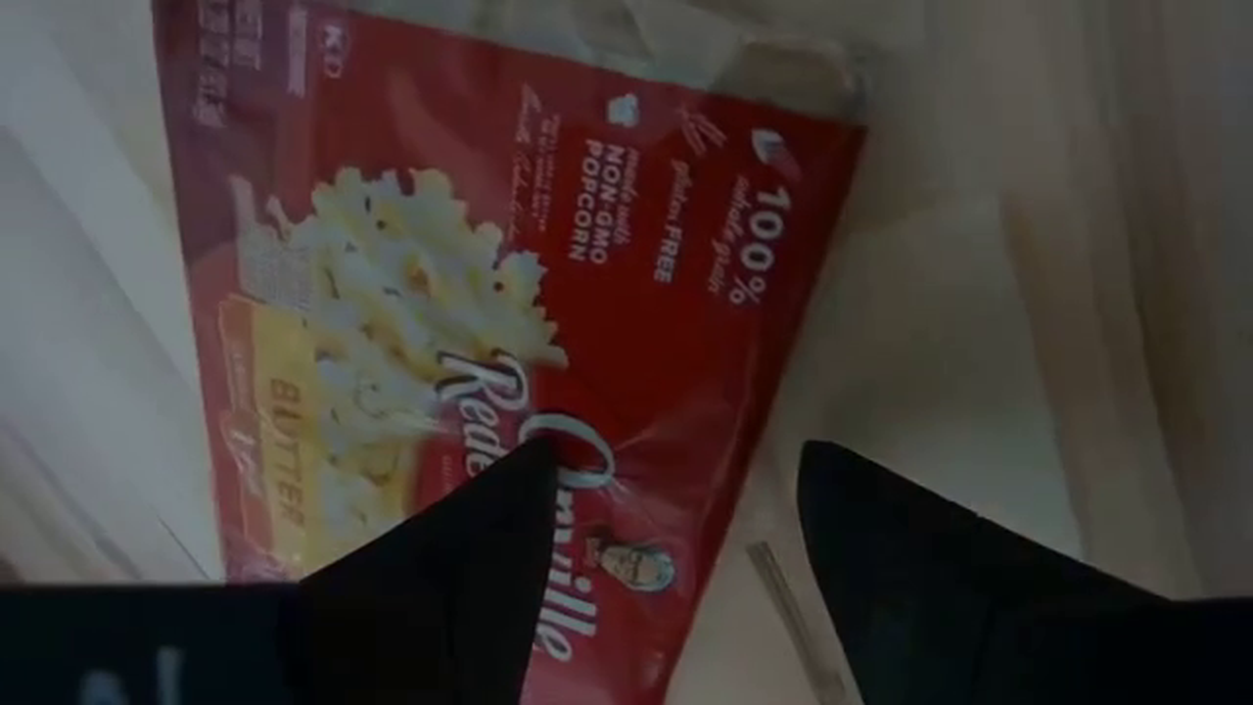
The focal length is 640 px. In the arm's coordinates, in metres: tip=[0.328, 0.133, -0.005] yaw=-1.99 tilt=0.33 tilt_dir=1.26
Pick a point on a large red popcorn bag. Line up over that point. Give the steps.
Large red popcorn bag: at (490, 294)
Where the gripper would land: (690, 469)
Offset right in the picture ≈ -0.029 m
Offset up in the picture ≈ 0.032 m
Picture right, in the arm's axes = (cos(yaw), sin(yaw)) = (cos(-1.99), sin(-1.99)) = (-0.407, -0.913)
Picture up, in the arm's axes = (-sin(yaw), cos(yaw)) = (0.913, -0.407)
Move = offset right * picture right + offset up * picture up = -0.029 * (-0.407, -0.913) + 0.032 * (0.913, -0.407) = (0.041, 0.013) m
New position = tip + move = (0.328, 0.133) + (0.041, 0.013) = (0.369, 0.146) m
Distance to move = sqrt(0.041^2 + 0.013^2) = 0.043 m
Lined up before moving (within 0.02 m)? 0.043 >= 0.02, so no
